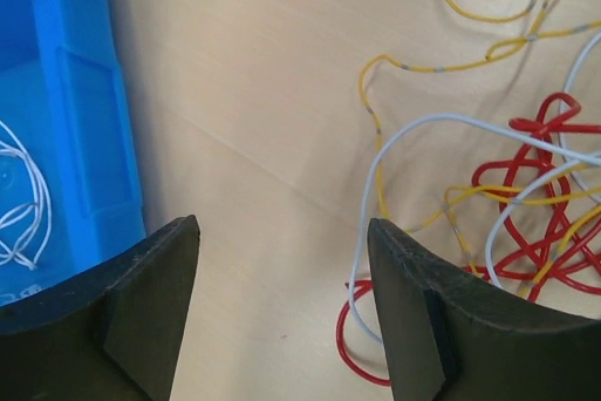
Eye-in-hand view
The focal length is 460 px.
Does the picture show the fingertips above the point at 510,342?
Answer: Yes.
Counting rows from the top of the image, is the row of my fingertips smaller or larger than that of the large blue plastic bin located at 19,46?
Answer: The row number is larger for the fingertips.
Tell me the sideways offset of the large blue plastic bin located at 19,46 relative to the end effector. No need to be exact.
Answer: Approximately 14 cm to the left.
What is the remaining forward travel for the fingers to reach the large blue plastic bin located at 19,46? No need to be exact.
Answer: Approx. 13 cm.
